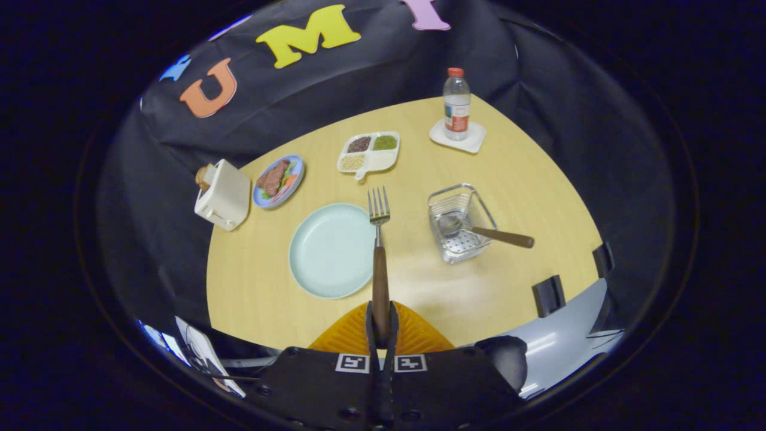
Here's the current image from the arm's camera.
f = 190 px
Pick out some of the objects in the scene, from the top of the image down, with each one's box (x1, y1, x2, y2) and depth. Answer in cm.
1. plastic bottle: [443, 68, 470, 141], 29.3 cm
2. white divided dish: [429, 119, 486, 154], 41.7 cm
3. white divided dish: [337, 131, 400, 181], 44.7 cm
4. blue oval plate: [252, 154, 305, 208], 49.8 cm
5. steak: [256, 159, 290, 197], 49.0 cm
6. metal wire basket: [428, 183, 497, 264], 29.8 cm
7. light blue plate: [288, 204, 376, 299], 36.1 cm

